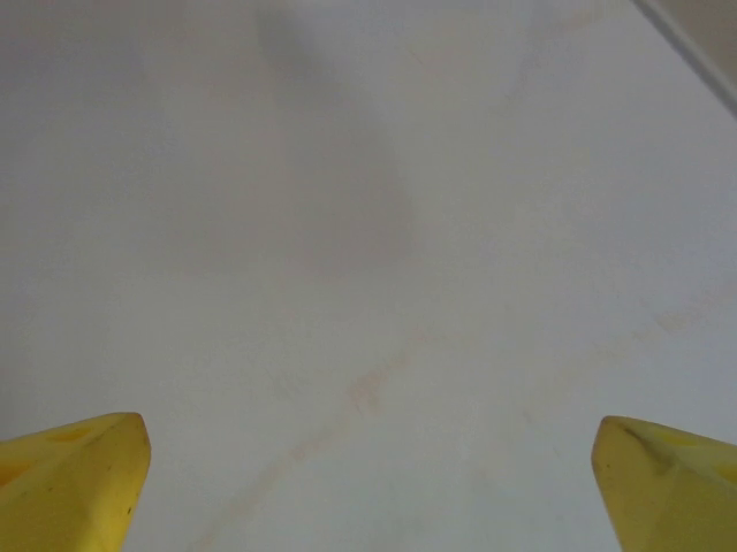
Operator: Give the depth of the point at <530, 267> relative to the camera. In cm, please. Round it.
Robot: 19
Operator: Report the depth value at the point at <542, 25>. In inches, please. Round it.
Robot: 10
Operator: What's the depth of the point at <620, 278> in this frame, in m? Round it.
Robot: 0.18
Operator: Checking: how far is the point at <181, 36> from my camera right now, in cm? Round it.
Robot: 26
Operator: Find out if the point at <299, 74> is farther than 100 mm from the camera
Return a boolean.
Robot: True
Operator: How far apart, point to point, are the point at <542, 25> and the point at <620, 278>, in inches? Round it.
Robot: 7
